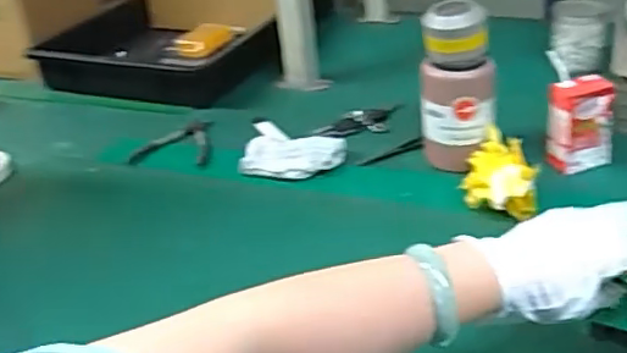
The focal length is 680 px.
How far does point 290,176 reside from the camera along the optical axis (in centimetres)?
85.8

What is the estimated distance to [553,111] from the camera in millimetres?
782

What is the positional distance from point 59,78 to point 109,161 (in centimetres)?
32.2

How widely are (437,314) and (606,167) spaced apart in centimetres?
47.8

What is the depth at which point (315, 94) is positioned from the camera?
3.510 ft

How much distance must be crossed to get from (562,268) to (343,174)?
400mm

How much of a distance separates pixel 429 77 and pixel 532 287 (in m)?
0.38

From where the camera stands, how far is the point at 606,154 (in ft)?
2.68

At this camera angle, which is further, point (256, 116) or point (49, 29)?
point (49, 29)

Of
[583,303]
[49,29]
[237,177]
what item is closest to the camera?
[583,303]

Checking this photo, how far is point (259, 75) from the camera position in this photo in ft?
3.70

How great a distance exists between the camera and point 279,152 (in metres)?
0.88

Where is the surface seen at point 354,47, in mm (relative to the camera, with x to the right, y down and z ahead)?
(75, -235, 1219)

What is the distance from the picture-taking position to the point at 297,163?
861 millimetres

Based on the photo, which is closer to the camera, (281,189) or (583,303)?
(583,303)

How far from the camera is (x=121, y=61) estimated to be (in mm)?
1075

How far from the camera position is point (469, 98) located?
78.5cm

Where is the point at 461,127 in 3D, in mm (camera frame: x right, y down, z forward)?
(177, -58, 800)

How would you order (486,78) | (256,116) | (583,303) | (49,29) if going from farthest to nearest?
(49,29) > (256,116) > (486,78) > (583,303)

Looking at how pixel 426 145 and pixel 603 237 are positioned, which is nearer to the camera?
pixel 603 237

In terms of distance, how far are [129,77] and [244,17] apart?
24.4 centimetres

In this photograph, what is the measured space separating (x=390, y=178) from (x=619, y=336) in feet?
1.11

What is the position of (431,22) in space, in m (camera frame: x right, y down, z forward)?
(0.135, -0.176, 0.764)
